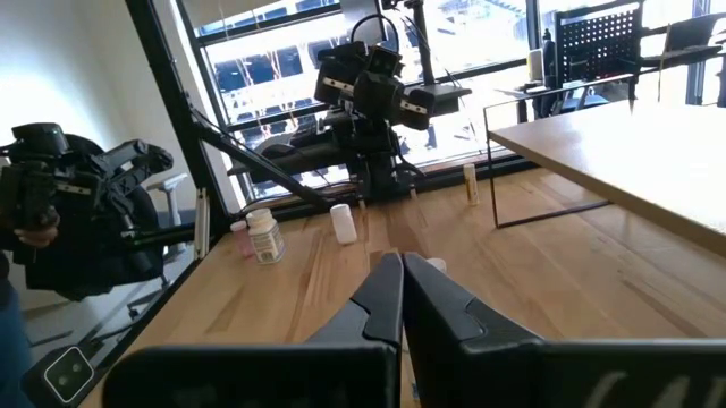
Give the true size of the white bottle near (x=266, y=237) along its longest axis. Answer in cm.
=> 8.8cm.
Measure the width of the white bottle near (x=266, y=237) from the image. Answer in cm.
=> 4.4cm.
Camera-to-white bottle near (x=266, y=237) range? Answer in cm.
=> 58.2cm.
